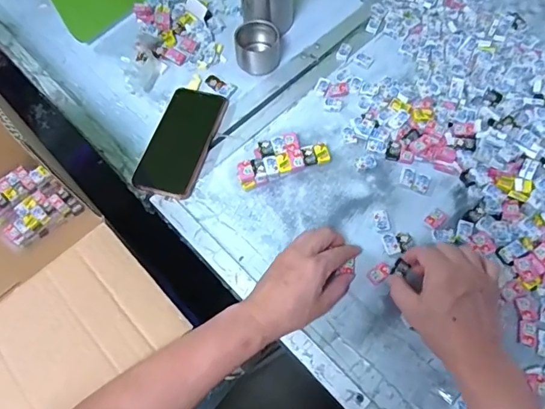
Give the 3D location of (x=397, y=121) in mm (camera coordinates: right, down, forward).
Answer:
(166, -110, 607)

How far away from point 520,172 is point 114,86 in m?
0.55

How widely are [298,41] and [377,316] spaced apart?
425mm

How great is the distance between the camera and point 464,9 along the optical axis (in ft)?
2.20

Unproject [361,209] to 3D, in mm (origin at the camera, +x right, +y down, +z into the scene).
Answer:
(112, 6, 576)

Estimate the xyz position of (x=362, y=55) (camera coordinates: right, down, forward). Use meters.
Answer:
(0.133, -0.221, 0.675)

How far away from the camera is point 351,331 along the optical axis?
508mm

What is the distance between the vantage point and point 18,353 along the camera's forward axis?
477mm

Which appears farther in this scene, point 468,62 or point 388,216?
point 468,62

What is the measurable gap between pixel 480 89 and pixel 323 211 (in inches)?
10.56

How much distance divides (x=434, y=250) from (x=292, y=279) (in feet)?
0.48

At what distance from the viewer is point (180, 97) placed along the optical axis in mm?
650

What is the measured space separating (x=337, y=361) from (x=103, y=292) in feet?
0.87

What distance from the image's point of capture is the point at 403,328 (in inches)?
19.86

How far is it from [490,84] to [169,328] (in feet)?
1.66

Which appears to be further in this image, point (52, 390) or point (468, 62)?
point (468, 62)

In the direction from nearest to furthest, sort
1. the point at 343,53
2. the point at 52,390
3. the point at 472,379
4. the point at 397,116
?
the point at 472,379, the point at 52,390, the point at 397,116, the point at 343,53

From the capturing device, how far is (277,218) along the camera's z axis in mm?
576

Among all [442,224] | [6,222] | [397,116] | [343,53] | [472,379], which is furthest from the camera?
[6,222]

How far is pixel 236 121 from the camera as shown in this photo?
2.104 feet

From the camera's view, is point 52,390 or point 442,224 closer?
point 52,390

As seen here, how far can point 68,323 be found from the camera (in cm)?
48.8

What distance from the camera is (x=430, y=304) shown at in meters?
0.43
